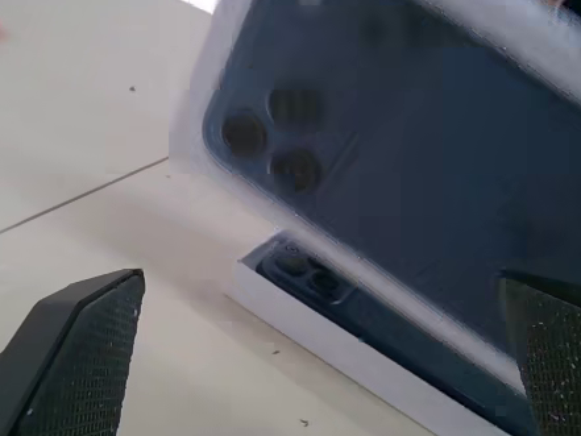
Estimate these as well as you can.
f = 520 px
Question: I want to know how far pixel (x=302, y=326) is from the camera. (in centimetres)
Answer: Roughly 23.8 cm.

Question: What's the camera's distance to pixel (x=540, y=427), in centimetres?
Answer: Roughly 8.7 cm.

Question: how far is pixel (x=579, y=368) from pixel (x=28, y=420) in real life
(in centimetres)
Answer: Roughly 7.6 cm.

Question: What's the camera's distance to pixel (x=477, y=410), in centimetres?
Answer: Roughly 21.3 cm.

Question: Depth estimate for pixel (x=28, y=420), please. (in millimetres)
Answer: Roughly 58 mm.

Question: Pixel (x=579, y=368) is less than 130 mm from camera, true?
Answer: Yep.

